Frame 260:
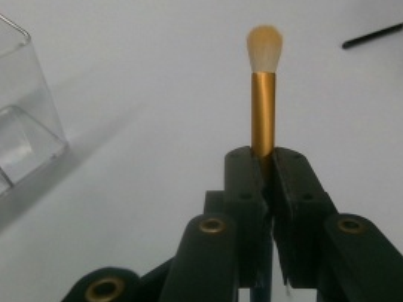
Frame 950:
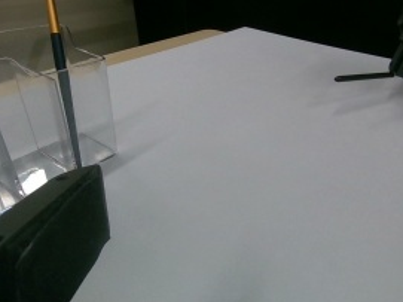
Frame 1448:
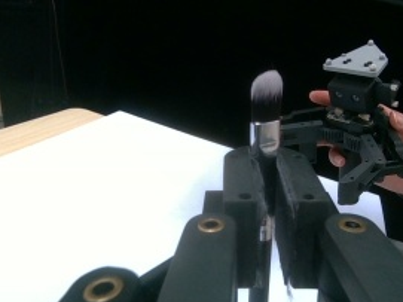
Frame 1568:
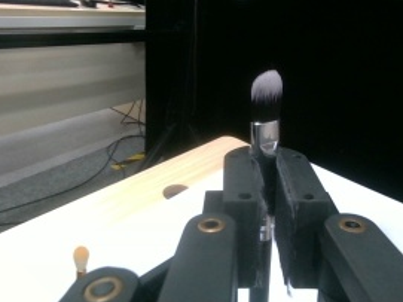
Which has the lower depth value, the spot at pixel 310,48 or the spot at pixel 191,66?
The spot at pixel 310,48

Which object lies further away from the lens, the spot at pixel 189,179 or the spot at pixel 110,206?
The spot at pixel 189,179

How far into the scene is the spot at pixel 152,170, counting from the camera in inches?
22.6 inches

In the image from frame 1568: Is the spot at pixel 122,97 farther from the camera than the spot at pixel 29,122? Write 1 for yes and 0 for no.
1

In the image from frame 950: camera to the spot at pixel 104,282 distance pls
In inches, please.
7.4 inches

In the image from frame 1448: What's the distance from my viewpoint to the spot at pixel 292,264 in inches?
3.1 inches

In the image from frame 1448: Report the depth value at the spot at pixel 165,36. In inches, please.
50.3 inches

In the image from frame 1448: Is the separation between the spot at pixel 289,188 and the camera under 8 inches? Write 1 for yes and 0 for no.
1

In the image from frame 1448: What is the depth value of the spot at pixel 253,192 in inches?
3.2 inches

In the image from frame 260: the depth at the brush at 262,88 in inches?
3.2 inches

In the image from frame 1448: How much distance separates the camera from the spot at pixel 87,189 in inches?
15.9 inches

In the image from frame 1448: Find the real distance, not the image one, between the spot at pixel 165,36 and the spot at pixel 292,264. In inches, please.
51.1 inches

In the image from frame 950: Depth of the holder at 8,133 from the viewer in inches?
8.4 inches

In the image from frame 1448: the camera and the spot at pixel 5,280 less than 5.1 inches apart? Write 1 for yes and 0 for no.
0

